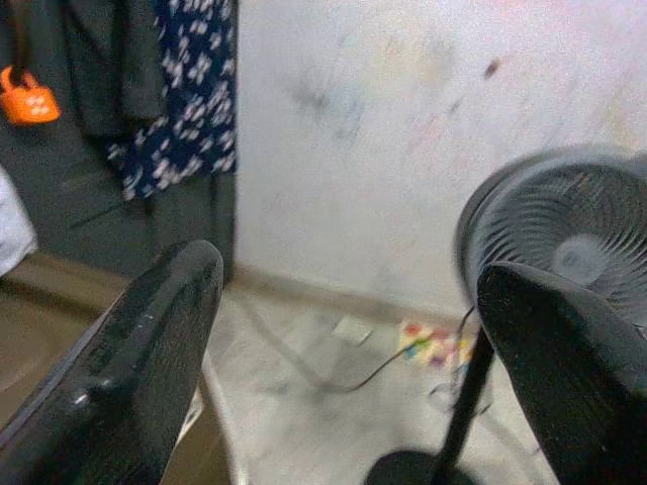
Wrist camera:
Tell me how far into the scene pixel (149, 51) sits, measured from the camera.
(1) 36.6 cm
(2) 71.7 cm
(2)
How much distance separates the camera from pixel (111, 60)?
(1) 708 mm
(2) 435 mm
(1)
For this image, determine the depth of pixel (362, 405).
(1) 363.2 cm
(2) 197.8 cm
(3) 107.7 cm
(3)
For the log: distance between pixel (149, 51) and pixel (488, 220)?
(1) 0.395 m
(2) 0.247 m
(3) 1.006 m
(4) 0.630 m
(4)
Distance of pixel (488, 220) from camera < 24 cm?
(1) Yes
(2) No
(2)
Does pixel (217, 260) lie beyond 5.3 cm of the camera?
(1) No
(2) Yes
(2)
